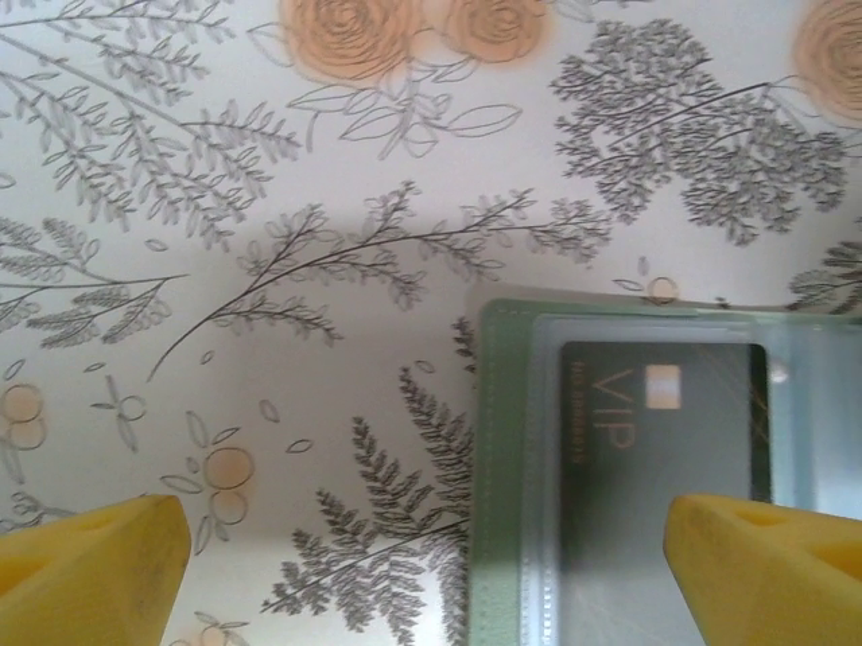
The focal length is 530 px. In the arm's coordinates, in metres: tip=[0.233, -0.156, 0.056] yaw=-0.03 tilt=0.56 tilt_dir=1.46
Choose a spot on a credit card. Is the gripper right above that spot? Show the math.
Credit card: at (666, 420)
Spot straight below the gripper: (436, 473)
Offset right in the picture ≈ 0.058 m
Offset up in the picture ≈ 0.013 m
Picture right, in the arm's axes = (cos(yaw), sin(yaw)) = (cos(-0.03), sin(-0.03)) = (1.000, -0.030)
Picture up, in the arm's axes = (-sin(yaw), cos(yaw)) = (0.030, 1.000)
Move = offset right × picture right + offset up × picture up = 0.058 × (1.000, -0.030) + 0.013 × (0.030, 1.000) = (0.058, 0.011) m
Target = tip + move = (0.233, -0.156) + (0.058, 0.011) = (0.291, -0.145) m
Distance to move = √(0.058² + 0.011²) = 0.059 m
Lined up (within 0.02 m)? 0.059 ≥ 0.02, so no
